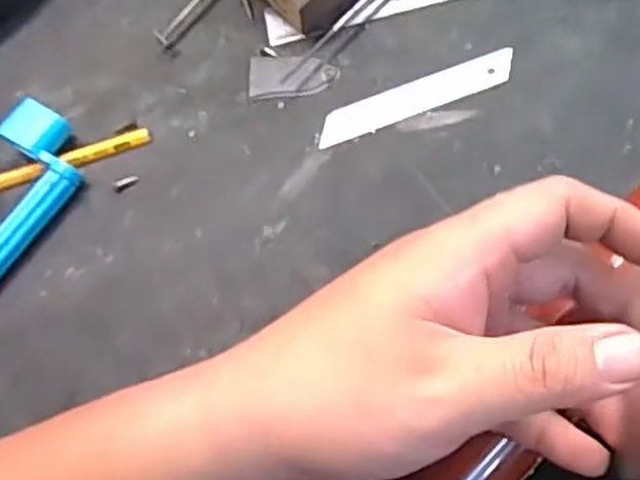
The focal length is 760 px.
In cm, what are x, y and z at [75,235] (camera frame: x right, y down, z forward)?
(-11.6, -0.2, 40.0)

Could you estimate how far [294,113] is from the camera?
1.314ft

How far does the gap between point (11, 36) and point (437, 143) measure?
25.3cm

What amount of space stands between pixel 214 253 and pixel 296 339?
5.58 inches

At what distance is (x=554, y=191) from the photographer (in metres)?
0.247

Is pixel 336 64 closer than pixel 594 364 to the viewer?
No

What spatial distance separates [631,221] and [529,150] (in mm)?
118

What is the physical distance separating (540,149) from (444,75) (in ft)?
0.213

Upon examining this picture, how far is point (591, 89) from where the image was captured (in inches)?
14.40

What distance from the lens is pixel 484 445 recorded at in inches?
11.53

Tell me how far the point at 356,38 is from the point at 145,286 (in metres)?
0.167

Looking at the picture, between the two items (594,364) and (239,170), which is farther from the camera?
(239,170)

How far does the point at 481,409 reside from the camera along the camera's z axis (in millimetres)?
212

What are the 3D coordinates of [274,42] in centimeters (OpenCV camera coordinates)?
(-2.1, -10.5, 42.1)

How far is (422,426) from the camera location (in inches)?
8.42

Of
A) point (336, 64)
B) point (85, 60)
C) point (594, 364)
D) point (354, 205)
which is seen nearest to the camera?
point (594, 364)

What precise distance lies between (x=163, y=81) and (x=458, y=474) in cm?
26.4

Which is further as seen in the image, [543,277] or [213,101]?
[213,101]

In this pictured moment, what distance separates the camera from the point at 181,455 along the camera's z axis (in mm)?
236

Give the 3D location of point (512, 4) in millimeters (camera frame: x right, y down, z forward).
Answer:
(103, -125, 394)

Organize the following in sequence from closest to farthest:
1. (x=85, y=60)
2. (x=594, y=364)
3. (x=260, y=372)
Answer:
1. (x=594, y=364)
2. (x=260, y=372)
3. (x=85, y=60)

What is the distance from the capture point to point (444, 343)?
8.65 inches

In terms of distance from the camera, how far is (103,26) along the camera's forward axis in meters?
0.457
